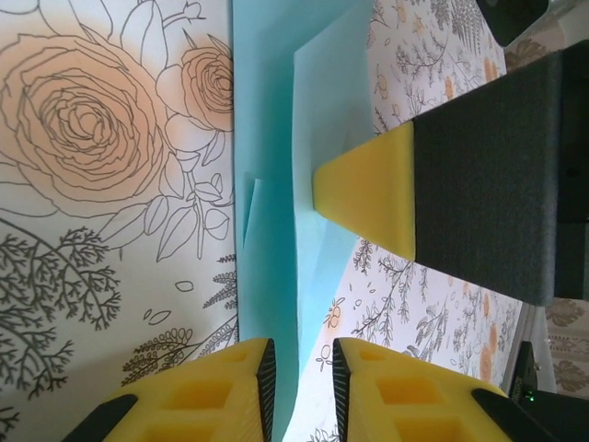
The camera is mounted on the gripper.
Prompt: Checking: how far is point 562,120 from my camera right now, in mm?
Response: 83

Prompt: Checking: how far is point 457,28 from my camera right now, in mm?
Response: 334

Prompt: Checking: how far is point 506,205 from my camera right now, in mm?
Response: 85

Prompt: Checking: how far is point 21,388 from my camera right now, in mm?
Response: 69

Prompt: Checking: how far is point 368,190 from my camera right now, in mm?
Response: 100

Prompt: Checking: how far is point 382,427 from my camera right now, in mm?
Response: 54

